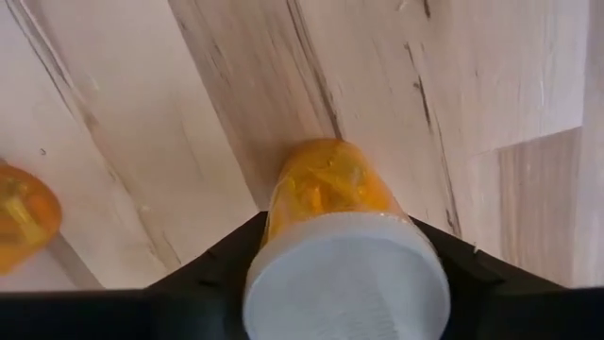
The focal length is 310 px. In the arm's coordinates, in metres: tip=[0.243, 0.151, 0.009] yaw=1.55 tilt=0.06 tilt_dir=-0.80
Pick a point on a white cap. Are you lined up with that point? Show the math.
White cap: pixel (346, 279)
Where the gripper would land: (336, 223)
Gap right in the picture: about -0.001 m
Gap up in the picture: about 0.017 m, after correcting for the viewing angle (in raw pixels, the point is below the landing spot)
Picture right, in the arm's axes = (cos(yaw), sin(yaw)) = (cos(1.55), sin(1.55)) = (0.021, 1.000)
Picture up, in the arm's axes = (-sin(yaw), cos(yaw)) = (-1.000, 0.021)
Move = gap right * picture right + gap up * picture up = -0.001 * (0.021, 1.000) + 0.017 * (-1.000, 0.021) = (-0.017, -0.001) m
New position = tip + move = (0.243, 0.151) + (-0.017, -0.001) = (0.226, 0.150) m
Length of the move = sqrt((-0.017)^2 + (-0.001)^2) = 0.017 m
Lined up (within 0.02 m)? 0.017 < 0.02, so yes
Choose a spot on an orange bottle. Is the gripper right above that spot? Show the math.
Orange bottle: pixel (30, 208)
Where the gripper would land: (336, 223)
Gap right in the picture: about -0.120 m
Gap up in the picture: about 0.000 m
Picture right, in the arm's axes = (cos(yaw), sin(yaw)) = (cos(1.55), sin(1.55)) = (0.021, 1.000)
Picture up, in the arm's axes = (-sin(yaw), cos(yaw)) = (-1.000, 0.021)
Move = gap right * picture right + gap up * picture up = -0.120 * (0.021, 1.000) + 0.000 * (-1.000, 0.021) = (-0.003, -0.120) m
New position = tip + move = (0.243, 0.151) + (-0.003, -0.120) = (0.240, 0.031) m
Length of the move = sqrt((-0.003)^2 + (-0.120)^2) = 0.120 m
Lined up (within 0.02 m)? 0.120 >= 0.02, so no
